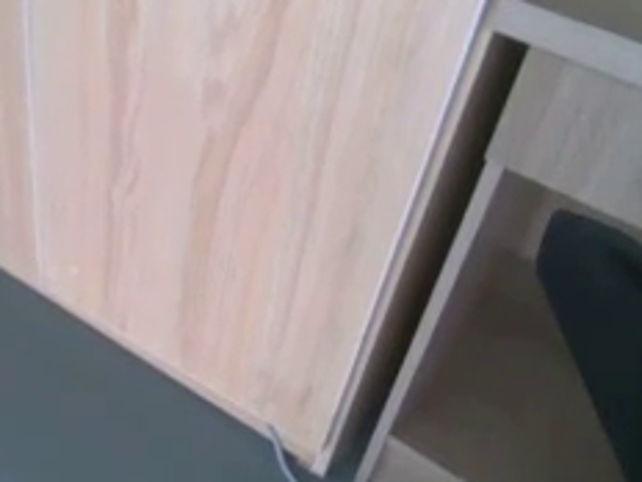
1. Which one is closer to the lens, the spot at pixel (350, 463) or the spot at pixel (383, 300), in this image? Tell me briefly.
The spot at pixel (383, 300) is nearer the lens.
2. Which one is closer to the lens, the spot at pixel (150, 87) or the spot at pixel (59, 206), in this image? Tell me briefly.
The spot at pixel (150, 87) is nearer the lens.
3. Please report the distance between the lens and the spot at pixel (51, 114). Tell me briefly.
I'd estimate 89.4 cm.
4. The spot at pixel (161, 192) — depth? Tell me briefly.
Looks like 88.8 cm.
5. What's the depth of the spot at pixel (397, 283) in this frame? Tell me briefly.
The spot at pixel (397, 283) sits about 83.4 cm away.
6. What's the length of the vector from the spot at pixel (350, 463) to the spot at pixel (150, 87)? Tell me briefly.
Somewhere around 50.8 cm.
